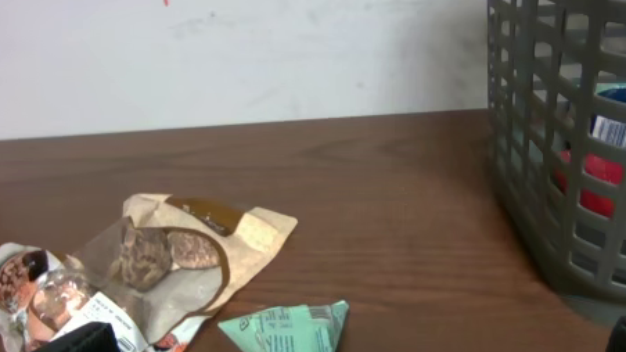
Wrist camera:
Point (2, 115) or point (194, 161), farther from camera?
point (2, 115)
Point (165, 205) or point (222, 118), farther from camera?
point (222, 118)
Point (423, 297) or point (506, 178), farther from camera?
point (506, 178)
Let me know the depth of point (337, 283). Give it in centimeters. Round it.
35 centimetres
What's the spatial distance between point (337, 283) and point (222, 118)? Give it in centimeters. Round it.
36 centimetres
